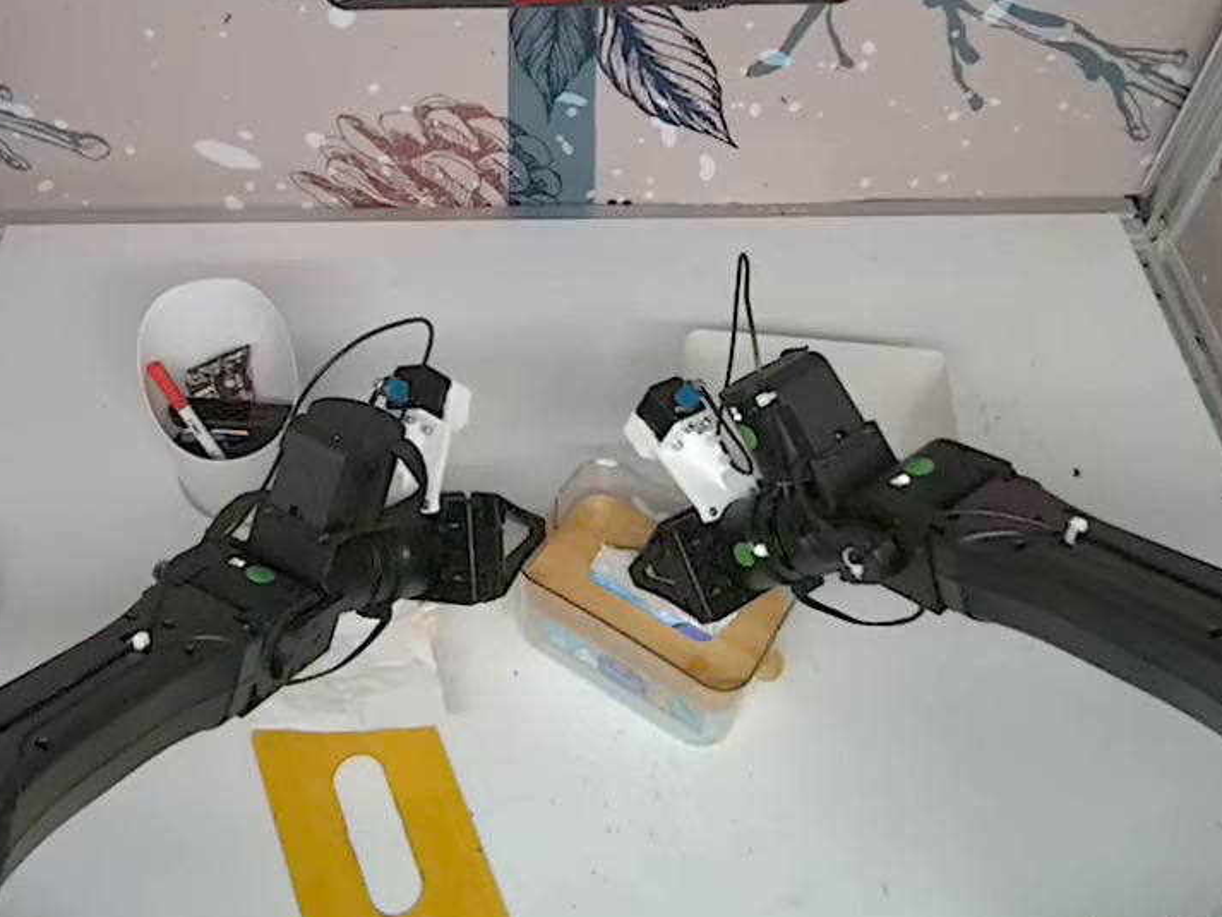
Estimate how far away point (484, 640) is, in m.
0.948
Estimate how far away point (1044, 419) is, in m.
1.082
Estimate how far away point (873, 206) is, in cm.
126.8
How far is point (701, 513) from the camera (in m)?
0.781
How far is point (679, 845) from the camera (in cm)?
85.1
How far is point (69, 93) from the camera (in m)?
1.179
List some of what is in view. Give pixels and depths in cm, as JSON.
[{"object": "bamboo tissue box lid", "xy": [585, 523], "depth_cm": 94.2}, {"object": "white plastic tissue box", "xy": [905, 389], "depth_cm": 103.1}, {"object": "blue tissue paper pack", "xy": [588, 652], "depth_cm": 89.7}, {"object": "clear plastic tissue box", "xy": [588, 657], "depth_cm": 90.1}, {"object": "white tissue paper pack", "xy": [388, 677], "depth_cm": 85.4}, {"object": "white oval cup holder", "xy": [220, 364], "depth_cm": 98.6}]
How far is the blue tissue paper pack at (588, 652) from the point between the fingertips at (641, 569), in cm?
8.0
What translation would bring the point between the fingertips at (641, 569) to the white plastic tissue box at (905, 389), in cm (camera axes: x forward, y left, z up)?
16.4, -23.7, 11.6
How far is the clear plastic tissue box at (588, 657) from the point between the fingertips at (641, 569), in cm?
8.5
